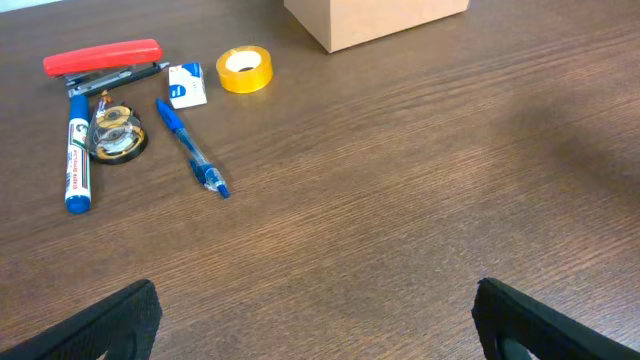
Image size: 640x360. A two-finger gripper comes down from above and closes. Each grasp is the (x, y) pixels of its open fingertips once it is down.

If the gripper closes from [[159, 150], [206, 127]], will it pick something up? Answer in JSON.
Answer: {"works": true}

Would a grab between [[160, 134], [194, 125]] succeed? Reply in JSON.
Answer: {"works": true}

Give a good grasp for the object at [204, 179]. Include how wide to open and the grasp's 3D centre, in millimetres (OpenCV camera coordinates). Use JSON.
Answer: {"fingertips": [[173, 154], [205, 138]], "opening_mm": 30, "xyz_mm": [-113, -30, 281]}

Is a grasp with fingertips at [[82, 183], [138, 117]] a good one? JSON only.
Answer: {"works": false, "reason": "too_narrow"}

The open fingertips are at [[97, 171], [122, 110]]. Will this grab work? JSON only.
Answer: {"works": false, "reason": "too_narrow"}

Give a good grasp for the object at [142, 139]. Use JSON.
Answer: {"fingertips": [[64, 163], [156, 129]]}

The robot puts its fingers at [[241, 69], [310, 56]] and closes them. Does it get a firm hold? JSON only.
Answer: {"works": false, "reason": "finger_hits_object"}

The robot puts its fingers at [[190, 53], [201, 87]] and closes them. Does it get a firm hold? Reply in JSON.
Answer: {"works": false, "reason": "misses"}

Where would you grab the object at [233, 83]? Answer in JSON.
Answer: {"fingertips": [[210, 80], [281, 65]]}

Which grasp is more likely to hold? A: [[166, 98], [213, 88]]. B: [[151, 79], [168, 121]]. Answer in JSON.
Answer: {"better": "A", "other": "misses"}

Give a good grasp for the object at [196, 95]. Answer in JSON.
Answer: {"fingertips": [[164, 95], [213, 83]]}

